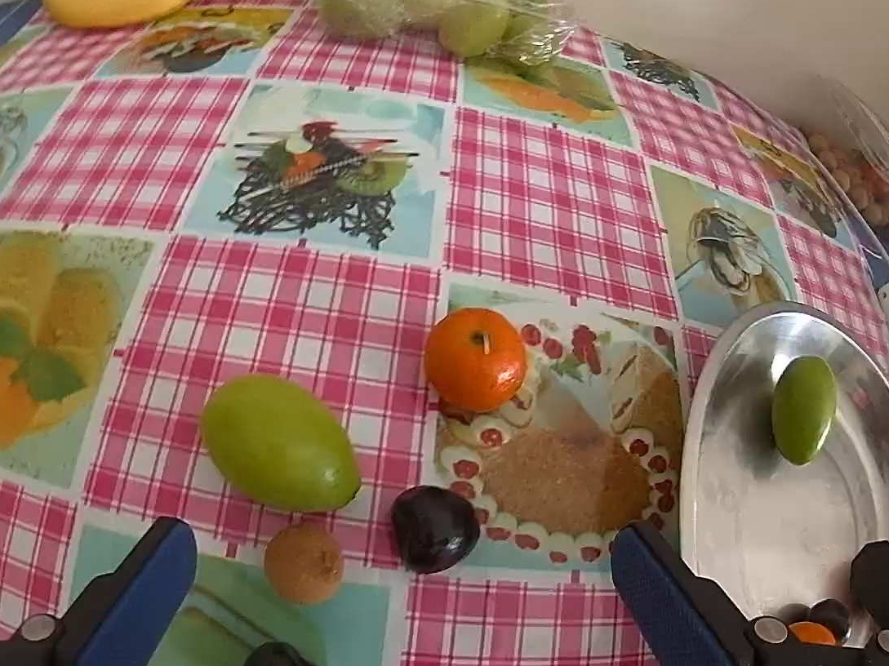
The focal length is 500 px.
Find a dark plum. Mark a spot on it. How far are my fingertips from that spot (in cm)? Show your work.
Where the fingertips would meet: pixel (399, 504), depth ≈ 13.1 cm
Dark plum: pixel (433, 522), depth ≈ 14.8 cm
Forward = object depth - fingertip depth = 14.8 - 13.1 = 1.7 cm
Right of the fingertips ≈ 1.1 cm
Down from the fingertips ≈ 1.0 cm
Distance = sqrt(forward^2 + right^2 + down^2) = sqrt(1.7^2 + 1.1^2 + 1.0^2) = 2.3 cm
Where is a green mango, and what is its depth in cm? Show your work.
Position in the image: (270, 438)
Opposite edges: (228, 381), (328, 510)
Size in pixels = sqrt((328 - 228)^2 + (510 - 381)^2) = 163 px
True size ≈ 5.0 cm
Distance = focal length * true size / size in pixels = 500 * 5.0 / 163 = 15.3 cm
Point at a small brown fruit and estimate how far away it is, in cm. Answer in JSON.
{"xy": [302, 560], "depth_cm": 13.8}
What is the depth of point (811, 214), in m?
0.290
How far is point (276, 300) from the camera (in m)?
0.195
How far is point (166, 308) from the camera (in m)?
0.188
